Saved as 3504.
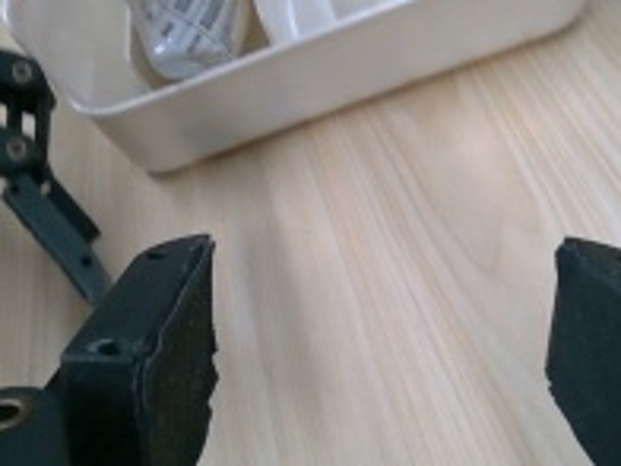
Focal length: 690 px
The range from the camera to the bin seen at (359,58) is 27.8 centimeters.
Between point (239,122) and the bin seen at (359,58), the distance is 5.7 centimeters.
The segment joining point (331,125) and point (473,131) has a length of 6.3 centimeters.
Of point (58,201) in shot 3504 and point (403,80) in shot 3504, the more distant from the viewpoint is point (403,80) in shot 3504.
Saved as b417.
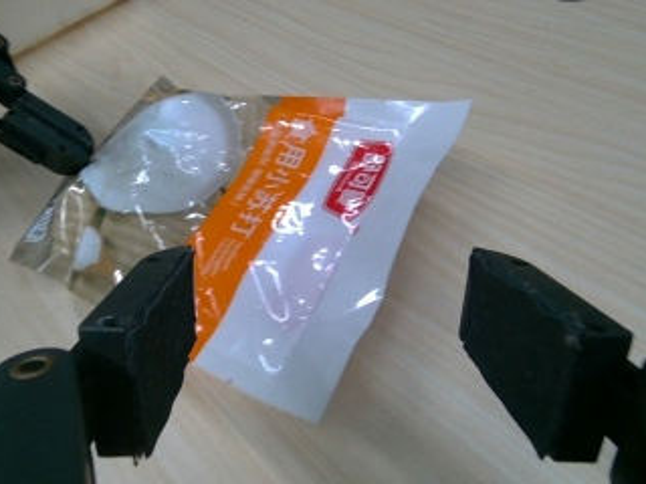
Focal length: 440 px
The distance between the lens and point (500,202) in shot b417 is 22.7 centimeters.
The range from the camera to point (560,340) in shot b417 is 7.3 centimeters.
